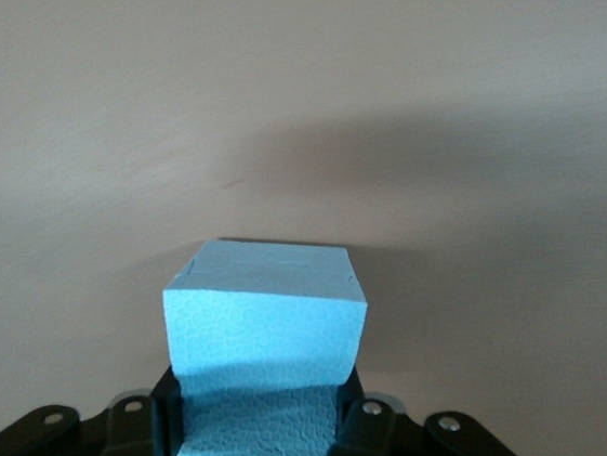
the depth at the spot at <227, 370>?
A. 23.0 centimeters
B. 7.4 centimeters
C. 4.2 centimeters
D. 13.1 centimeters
D. 13.1 centimeters
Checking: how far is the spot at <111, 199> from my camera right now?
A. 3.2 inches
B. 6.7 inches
B. 6.7 inches
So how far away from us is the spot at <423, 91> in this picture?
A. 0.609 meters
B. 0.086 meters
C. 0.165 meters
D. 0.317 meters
C. 0.165 meters
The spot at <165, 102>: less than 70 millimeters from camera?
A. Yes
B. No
B. No
